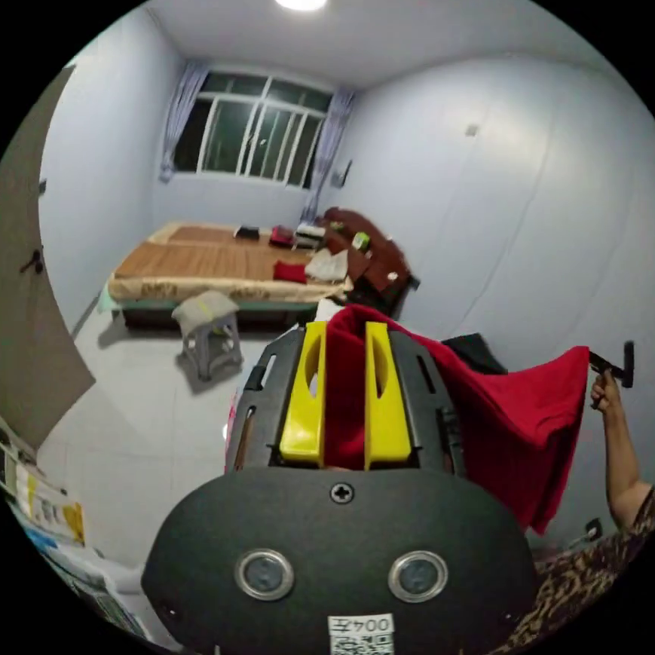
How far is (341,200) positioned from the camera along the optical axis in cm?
286.8

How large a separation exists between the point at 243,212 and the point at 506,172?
12.526 ft

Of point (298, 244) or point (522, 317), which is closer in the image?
point (522, 317)

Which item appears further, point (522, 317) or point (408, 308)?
point (408, 308)

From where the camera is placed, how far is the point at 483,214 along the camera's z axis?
3.524ft

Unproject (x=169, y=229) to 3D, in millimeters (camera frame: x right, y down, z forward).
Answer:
(-2198, -1342, 2310)

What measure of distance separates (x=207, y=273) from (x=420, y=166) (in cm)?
219.8

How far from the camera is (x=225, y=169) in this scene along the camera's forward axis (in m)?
2.895

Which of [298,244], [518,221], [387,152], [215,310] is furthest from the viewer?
[298,244]

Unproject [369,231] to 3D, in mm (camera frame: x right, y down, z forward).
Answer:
(456, -1063, 2189)

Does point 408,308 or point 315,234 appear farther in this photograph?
point 315,234

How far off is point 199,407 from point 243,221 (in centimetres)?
330.8

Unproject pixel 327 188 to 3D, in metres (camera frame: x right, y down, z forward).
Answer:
(-0.036, -2.466, 3.331)

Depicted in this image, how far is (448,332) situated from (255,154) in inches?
159.19

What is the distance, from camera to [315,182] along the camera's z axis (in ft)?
10.995

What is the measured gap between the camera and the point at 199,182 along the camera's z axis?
2815 mm

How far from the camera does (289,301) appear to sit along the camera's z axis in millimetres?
1949

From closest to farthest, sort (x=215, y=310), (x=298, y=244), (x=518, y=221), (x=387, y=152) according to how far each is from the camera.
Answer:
(x=518, y=221), (x=215, y=310), (x=387, y=152), (x=298, y=244)

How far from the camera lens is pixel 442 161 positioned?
1.313 metres

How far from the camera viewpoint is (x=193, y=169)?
269.8 cm

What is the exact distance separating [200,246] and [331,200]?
2.209m

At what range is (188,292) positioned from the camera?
1.597m

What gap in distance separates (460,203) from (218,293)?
78.03 inches
